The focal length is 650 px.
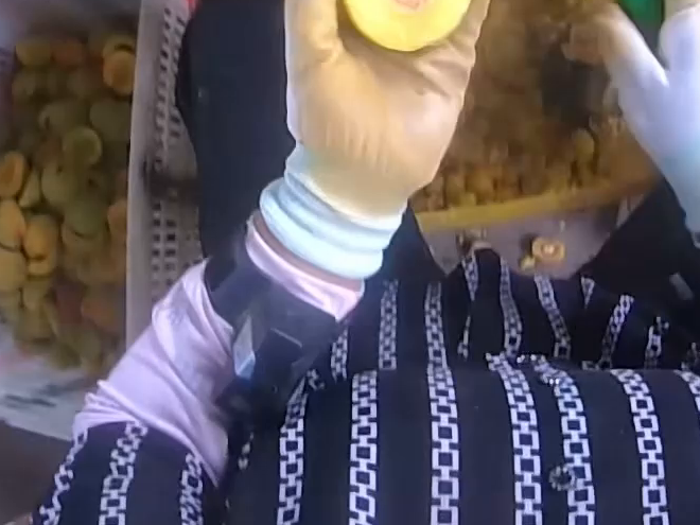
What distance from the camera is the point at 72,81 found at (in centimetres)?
84.5

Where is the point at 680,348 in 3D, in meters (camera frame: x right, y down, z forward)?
(0.226, 0.070, 0.409)

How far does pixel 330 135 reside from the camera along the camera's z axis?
0.900 ft

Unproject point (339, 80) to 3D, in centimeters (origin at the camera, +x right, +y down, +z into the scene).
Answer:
(-0.5, -7.7, 27.0)

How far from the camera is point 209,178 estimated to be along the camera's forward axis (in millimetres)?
479

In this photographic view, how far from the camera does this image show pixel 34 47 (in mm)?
855

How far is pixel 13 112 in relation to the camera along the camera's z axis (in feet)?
2.786

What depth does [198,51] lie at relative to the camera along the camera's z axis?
450 mm

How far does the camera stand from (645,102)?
0.287 m

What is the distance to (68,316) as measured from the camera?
2.756 feet

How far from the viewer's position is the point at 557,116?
69.6 cm
